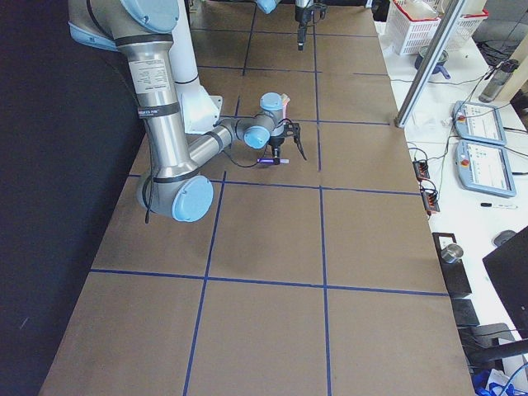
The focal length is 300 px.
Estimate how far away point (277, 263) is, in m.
1.055
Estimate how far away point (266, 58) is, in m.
1.776
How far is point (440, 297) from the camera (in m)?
0.983
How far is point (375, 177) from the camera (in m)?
1.271
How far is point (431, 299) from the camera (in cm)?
98.1
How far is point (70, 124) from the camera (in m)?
0.996
